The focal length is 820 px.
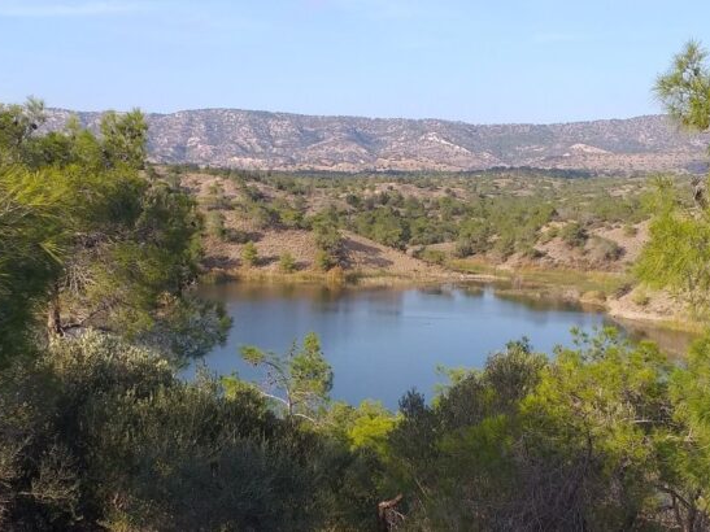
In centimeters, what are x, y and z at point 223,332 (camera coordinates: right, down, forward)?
(-253, 129, 1573)

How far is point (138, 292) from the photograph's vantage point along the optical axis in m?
12.7

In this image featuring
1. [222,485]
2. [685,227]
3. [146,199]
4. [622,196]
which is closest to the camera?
[685,227]

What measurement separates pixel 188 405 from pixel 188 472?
1.40 metres

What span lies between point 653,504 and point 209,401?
4.77m

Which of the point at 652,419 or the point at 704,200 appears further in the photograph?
the point at 652,419

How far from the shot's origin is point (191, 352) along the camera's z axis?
1517cm

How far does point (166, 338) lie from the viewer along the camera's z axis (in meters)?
14.6

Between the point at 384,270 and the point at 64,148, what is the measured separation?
45.3 meters

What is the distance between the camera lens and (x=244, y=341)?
31.0 m

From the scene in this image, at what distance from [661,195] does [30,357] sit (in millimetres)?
5060

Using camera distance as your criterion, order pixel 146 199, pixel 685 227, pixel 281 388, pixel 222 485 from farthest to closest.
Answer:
pixel 281 388 > pixel 146 199 > pixel 222 485 > pixel 685 227

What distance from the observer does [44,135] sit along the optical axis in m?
13.6

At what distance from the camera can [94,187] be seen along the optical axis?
488 inches

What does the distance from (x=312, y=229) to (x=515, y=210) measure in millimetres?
21428

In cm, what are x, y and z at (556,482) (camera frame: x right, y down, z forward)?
(142, 153, 578)

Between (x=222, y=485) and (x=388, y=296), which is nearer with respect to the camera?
(x=222, y=485)

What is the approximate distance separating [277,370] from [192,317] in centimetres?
363

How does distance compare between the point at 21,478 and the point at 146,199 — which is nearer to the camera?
the point at 21,478

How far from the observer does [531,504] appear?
5.41 m

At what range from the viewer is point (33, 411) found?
7632mm

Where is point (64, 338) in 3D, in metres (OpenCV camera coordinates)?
(-3.73, 0.93, 10.46)

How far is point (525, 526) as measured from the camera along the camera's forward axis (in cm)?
536
